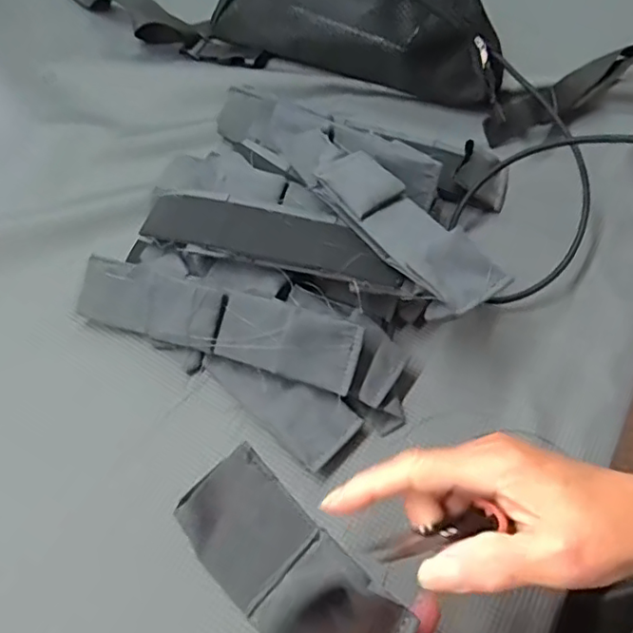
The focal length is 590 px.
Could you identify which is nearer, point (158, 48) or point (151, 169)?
point (151, 169)

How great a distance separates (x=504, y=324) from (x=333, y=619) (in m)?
0.28

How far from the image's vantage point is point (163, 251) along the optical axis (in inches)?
16.64

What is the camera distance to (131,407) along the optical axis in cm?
41.6

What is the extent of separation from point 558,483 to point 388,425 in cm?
16.8

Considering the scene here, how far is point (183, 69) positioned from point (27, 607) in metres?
0.46

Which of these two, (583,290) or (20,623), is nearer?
(20,623)

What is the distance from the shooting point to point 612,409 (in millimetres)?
412

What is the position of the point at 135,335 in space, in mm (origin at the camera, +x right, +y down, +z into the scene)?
(-127, 13, 424)

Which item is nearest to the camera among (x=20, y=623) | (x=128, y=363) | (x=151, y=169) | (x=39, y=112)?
(x=20, y=623)

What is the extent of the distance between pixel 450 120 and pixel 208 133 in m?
0.22

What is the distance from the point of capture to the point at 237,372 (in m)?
0.41

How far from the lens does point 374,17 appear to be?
1.735 ft

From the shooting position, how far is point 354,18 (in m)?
0.54

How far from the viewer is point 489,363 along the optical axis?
1.404ft

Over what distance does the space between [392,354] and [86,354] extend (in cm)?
21.3

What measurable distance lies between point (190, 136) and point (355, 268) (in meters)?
0.23

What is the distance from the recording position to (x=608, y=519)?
0.754 feet

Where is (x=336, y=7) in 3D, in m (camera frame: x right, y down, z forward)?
(0.019, -0.289, 0.540)

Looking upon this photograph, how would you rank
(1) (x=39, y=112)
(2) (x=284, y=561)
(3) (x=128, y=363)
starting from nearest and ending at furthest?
(2) (x=284, y=561), (3) (x=128, y=363), (1) (x=39, y=112)

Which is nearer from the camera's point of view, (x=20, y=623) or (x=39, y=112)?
(x=20, y=623)

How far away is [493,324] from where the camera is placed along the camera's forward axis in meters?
0.44

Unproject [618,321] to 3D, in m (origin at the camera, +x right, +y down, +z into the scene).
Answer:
(0.235, 0.004, 0.450)
